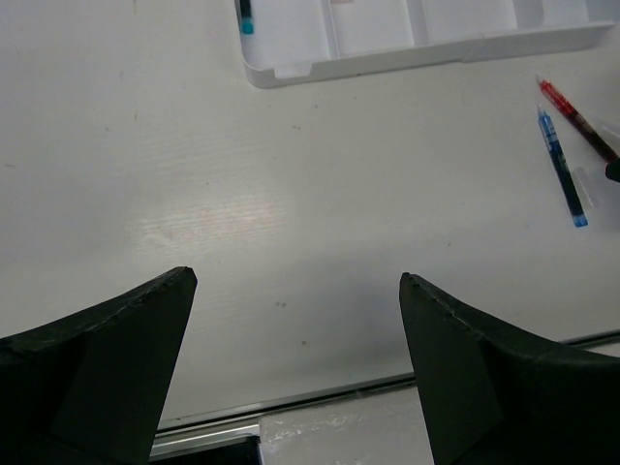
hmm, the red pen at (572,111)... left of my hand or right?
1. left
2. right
2.
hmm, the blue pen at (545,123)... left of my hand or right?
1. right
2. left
1.
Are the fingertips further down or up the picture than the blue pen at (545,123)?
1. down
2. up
1.
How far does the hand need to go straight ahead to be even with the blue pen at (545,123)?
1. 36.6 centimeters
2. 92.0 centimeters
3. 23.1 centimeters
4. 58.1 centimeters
3.
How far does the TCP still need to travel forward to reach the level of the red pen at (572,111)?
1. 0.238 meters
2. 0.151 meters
1.
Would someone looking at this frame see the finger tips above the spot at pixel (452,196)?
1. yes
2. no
2.
